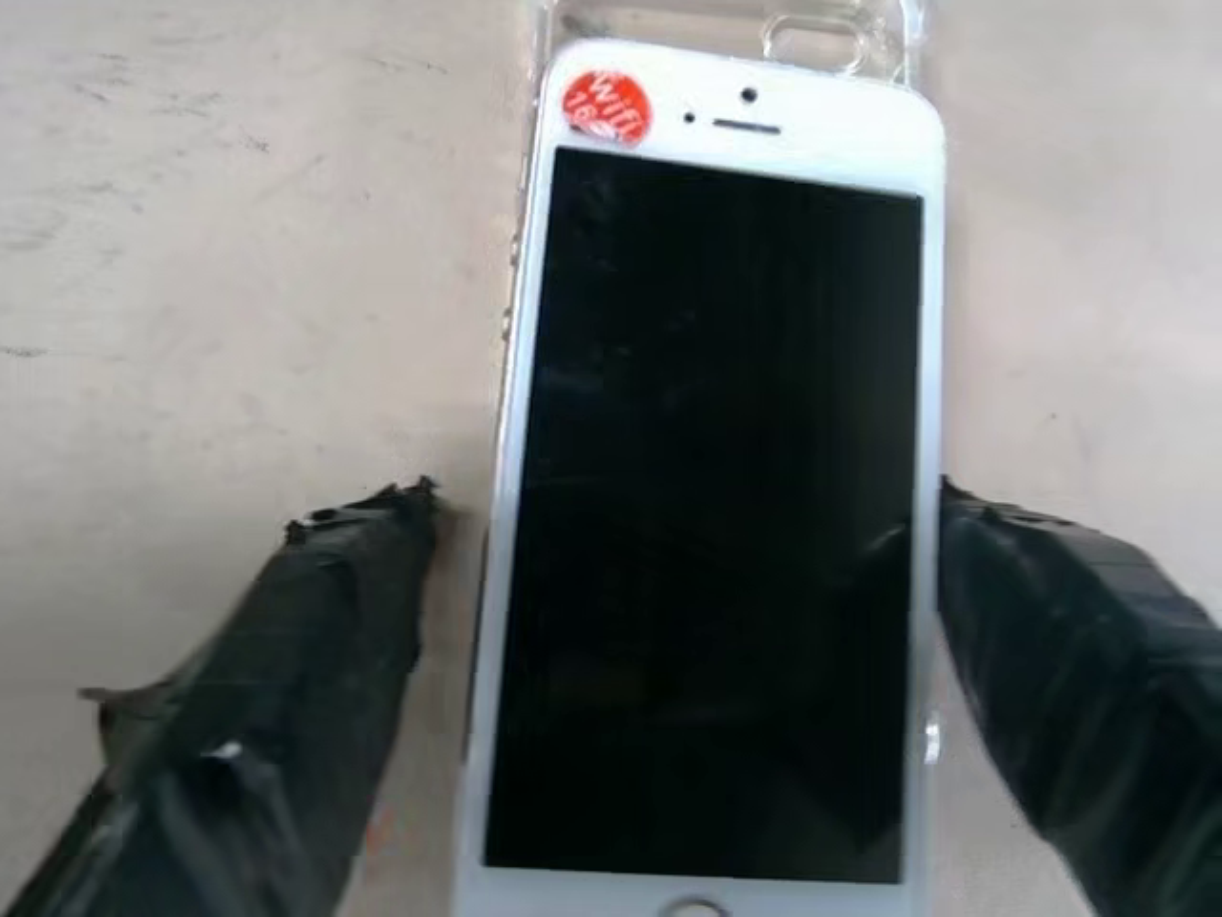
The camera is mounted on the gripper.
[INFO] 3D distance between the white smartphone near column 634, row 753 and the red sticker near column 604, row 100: 83 mm
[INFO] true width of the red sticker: 11 mm
